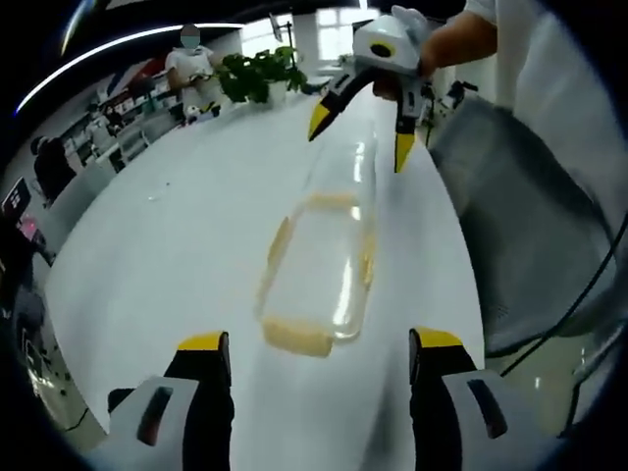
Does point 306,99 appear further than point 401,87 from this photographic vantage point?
Yes

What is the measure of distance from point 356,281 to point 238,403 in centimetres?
17.5

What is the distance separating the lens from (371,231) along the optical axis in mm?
260

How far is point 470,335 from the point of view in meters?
0.16

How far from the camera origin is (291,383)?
5.92 inches

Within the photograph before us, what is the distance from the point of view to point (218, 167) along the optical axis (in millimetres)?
410

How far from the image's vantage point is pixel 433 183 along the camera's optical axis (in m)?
0.33

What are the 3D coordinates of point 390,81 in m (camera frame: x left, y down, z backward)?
(-0.094, -0.204, -0.208)

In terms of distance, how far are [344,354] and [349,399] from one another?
4.4cm

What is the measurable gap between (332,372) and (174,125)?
297.6cm

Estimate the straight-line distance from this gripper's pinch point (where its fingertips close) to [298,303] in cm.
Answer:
8.2

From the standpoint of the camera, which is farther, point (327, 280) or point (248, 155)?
point (248, 155)

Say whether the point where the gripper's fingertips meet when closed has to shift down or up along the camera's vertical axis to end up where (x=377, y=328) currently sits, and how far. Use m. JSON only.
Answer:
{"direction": "down", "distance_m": 0.037}

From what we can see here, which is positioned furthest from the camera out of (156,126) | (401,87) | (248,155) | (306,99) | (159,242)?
(156,126)

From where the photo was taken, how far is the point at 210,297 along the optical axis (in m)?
0.21

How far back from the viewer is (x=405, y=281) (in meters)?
0.21

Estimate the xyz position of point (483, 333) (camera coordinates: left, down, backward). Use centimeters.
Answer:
(-18.5, 10.9, -16.2)

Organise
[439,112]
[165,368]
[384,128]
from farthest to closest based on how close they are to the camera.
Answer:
[439,112] → [384,128] → [165,368]

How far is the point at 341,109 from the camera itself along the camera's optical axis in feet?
0.74

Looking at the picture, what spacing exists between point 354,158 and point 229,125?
54.5 cm

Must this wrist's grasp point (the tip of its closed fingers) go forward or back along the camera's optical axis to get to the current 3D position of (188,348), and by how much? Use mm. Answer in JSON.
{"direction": "back", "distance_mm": 56}

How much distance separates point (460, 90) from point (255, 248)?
444.6 centimetres

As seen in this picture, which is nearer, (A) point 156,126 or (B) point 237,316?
(B) point 237,316

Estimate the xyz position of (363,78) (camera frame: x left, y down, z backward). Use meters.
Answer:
(-0.055, -0.196, -0.201)

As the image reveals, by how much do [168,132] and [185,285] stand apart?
1084 mm

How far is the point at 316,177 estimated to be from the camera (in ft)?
1.14

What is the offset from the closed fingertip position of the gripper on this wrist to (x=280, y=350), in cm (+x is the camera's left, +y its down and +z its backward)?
(3.4, 5.6, -4.7)
